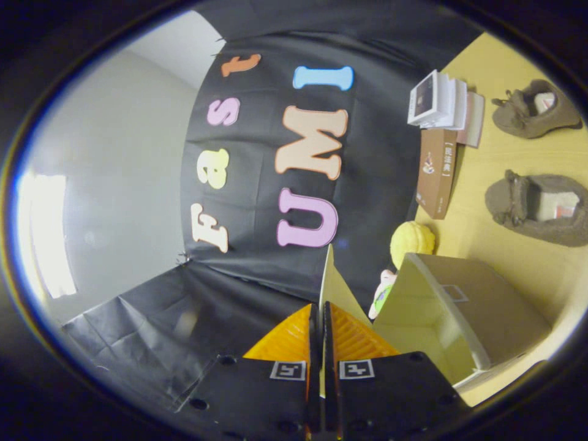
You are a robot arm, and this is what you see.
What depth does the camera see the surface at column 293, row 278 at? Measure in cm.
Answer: About 114.0 cm from the camera.
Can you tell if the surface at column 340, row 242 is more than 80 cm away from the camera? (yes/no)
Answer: Yes
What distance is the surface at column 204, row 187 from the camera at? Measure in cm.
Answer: Depth: 120.1 cm.
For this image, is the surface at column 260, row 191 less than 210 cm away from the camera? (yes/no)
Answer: Yes
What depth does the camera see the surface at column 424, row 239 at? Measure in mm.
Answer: I'd estimate 452 mm.
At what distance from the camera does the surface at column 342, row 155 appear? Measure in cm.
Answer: Maybe 86.5 cm.
